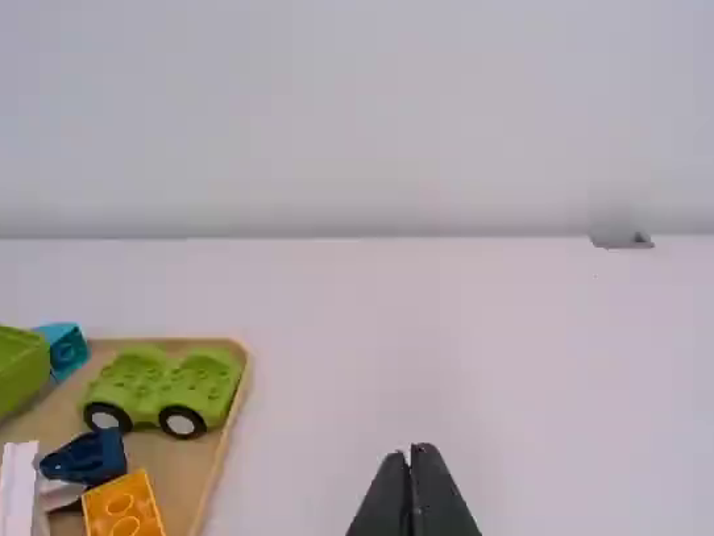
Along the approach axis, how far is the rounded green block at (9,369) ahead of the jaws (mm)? 194
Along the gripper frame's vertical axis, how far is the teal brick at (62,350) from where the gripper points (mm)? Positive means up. -129
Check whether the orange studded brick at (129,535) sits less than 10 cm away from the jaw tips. no
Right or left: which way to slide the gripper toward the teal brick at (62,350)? left
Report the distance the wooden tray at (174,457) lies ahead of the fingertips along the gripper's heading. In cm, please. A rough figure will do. 17
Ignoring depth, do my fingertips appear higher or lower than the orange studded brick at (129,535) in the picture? higher
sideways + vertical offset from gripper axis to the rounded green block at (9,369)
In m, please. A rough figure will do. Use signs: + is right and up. [-0.25, -0.11]
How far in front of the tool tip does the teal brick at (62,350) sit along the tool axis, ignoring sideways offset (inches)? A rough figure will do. 9
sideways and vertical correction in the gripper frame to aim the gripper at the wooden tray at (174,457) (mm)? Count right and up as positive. [-145, -159]
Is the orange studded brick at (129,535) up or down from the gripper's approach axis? down
